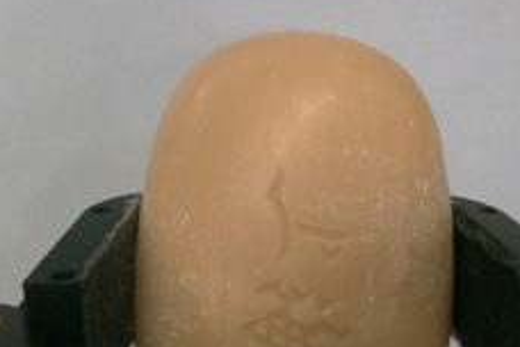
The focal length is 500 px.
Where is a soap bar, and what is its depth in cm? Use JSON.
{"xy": [293, 309], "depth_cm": 8.0}
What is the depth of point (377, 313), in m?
0.08
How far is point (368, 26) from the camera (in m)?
0.16
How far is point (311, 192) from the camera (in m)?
0.08
